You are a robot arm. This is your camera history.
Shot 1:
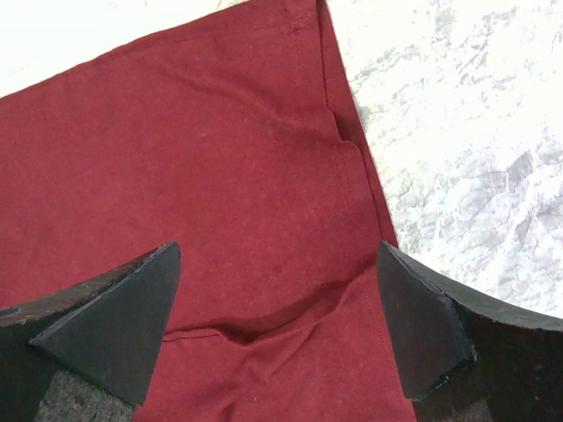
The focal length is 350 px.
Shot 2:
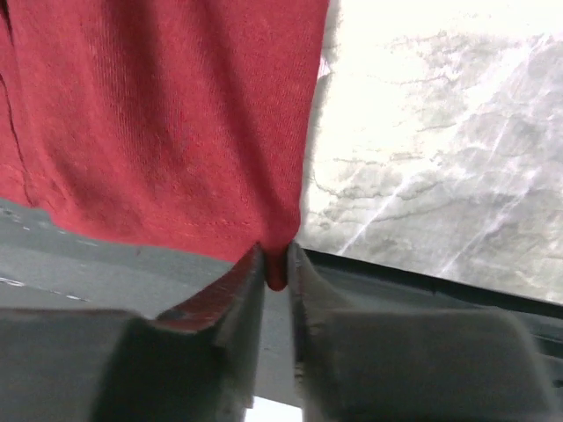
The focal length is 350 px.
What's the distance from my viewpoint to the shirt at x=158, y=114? About 12.3 centimeters.
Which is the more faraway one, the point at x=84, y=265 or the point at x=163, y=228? The point at x=84, y=265.
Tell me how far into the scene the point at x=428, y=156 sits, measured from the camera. About 11.4 centimeters.
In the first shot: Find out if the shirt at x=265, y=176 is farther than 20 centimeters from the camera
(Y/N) Y.
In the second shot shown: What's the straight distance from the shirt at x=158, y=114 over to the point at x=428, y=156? About 9.5 centimeters.
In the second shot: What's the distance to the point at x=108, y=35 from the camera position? About 10.6 centimeters.
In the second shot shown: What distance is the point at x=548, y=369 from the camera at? About 14.3 centimeters.
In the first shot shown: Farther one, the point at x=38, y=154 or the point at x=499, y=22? The point at x=38, y=154.
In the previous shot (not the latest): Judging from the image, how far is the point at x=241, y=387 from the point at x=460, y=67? About 28.6 centimeters.
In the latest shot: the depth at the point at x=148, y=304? About 18.8 centimeters.
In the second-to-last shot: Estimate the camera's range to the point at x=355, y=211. About 24.9 centimeters.
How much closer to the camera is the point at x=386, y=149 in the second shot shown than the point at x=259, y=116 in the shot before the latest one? 13.8 centimeters.
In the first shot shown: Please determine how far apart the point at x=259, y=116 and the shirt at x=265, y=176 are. About 4.4 centimeters.
